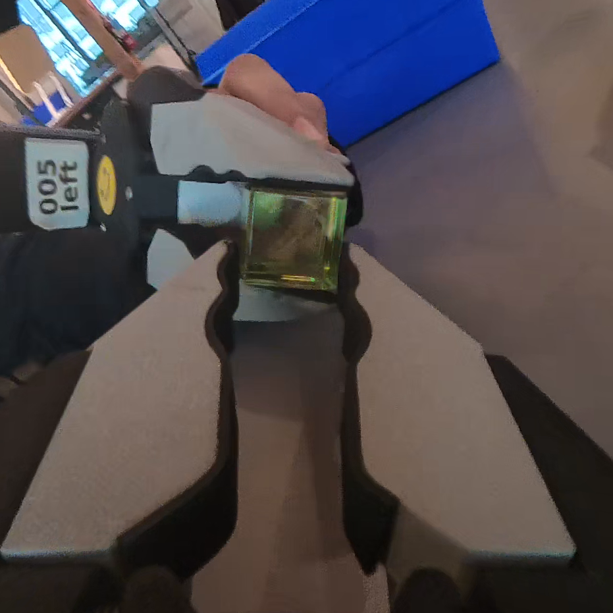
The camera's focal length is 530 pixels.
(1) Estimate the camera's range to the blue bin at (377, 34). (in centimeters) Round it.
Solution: 35
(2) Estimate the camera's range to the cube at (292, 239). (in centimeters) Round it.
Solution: 13
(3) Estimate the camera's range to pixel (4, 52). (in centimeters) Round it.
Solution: 212
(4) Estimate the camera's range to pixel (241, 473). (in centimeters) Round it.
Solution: 23
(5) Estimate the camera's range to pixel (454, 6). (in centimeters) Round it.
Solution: 34
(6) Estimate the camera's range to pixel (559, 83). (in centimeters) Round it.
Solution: 30
